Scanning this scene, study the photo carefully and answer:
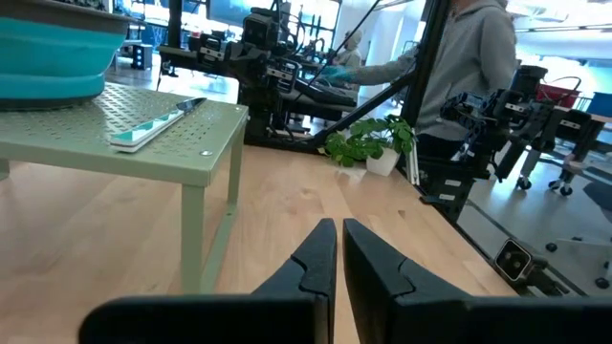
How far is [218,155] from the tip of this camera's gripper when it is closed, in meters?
0.143

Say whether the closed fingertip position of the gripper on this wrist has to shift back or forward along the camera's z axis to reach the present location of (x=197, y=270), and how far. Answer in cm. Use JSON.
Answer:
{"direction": "forward", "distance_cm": 11.9}

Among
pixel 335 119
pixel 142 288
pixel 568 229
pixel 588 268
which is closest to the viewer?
pixel 142 288

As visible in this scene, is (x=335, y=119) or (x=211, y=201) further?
(x=335, y=119)

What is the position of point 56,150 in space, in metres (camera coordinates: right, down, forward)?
(-0.152, -0.015, 0.185)

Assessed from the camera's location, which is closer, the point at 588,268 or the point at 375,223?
the point at 375,223

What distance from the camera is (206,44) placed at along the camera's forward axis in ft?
1.802

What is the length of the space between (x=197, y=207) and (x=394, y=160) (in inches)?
22.07

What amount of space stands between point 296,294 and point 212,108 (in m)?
0.336

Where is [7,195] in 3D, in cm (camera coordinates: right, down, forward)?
(-37.6, 2.5, 38.3)

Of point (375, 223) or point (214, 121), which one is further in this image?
point (375, 223)

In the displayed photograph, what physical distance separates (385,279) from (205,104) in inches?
13.85

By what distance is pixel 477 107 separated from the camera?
85.0cm

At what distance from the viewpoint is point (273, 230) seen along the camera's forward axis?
1.394 feet

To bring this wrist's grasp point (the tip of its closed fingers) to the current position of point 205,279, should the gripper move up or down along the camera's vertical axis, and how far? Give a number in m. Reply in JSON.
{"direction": "down", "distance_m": 0.086}

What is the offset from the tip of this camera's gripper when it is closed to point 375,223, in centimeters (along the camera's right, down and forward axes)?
(9.7, 5.8, 38.8)

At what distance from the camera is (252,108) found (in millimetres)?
727

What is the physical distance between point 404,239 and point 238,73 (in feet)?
1.256

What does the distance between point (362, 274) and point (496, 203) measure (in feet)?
12.226

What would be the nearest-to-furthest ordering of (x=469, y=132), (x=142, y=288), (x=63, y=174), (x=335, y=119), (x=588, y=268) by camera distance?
1. (x=142, y=288)
2. (x=63, y=174)
3. (x=469, y=132)
4. (x=335, y=119)
5. (x=588, y=268)

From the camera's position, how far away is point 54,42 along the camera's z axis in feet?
0.718

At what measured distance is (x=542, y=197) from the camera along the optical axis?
143.64 inches

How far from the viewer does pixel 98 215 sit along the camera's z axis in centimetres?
38.0

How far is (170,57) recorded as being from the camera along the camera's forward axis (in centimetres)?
117.5

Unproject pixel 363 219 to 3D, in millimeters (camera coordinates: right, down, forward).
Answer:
(90, 72, 503)

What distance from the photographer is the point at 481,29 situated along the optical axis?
2.887 feet

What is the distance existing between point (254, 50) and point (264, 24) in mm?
49
